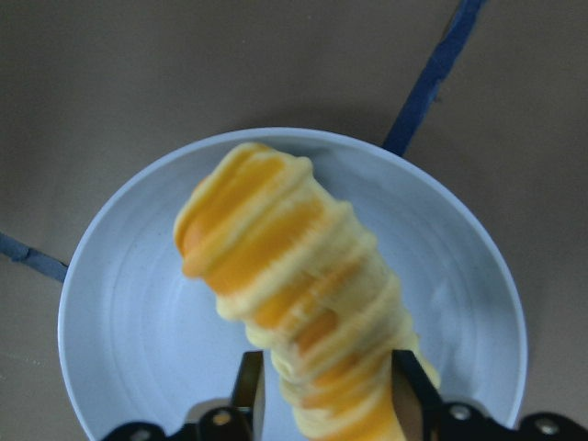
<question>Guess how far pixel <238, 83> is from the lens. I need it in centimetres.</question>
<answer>roughly 18.7cm</answer>
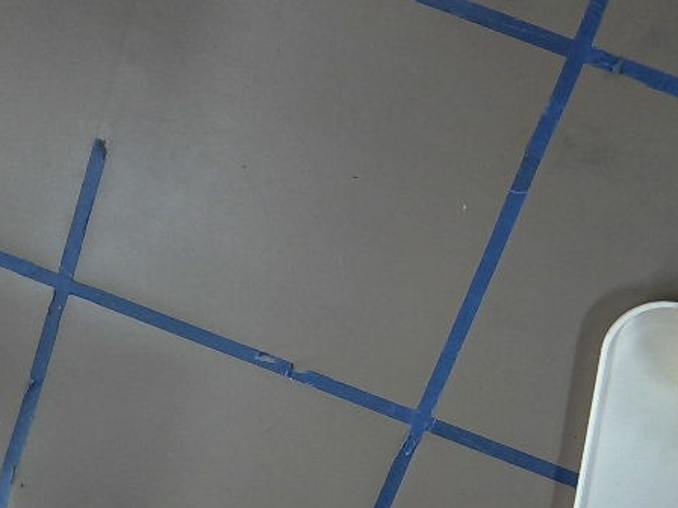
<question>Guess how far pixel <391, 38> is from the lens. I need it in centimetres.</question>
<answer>roughly 41.0cm</answer>
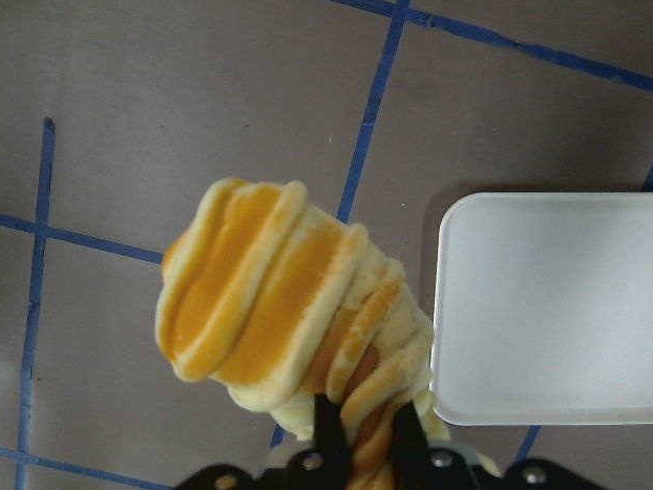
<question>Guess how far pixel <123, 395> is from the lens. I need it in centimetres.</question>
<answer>roughly 46.2cm</answer>
